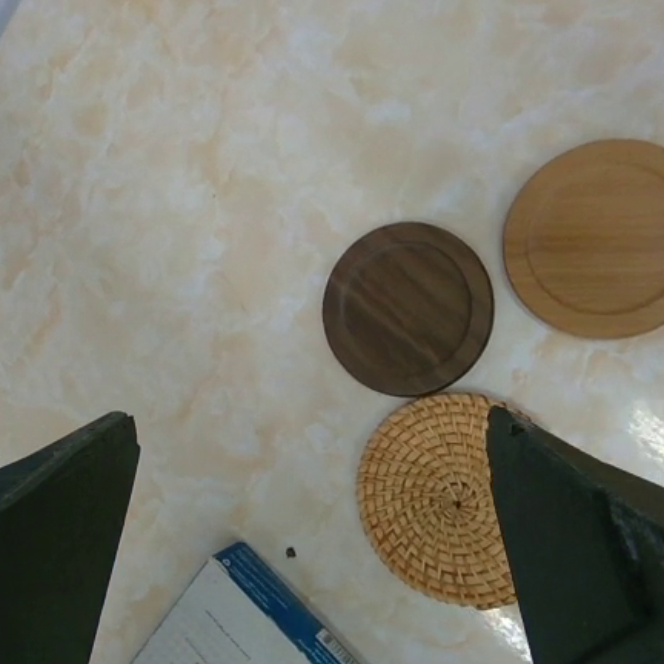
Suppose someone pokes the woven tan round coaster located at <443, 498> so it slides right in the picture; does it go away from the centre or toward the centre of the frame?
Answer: away from the centre
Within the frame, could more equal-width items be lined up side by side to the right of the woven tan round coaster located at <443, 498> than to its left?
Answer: no
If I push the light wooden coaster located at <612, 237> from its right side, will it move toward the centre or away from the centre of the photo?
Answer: toward the centre
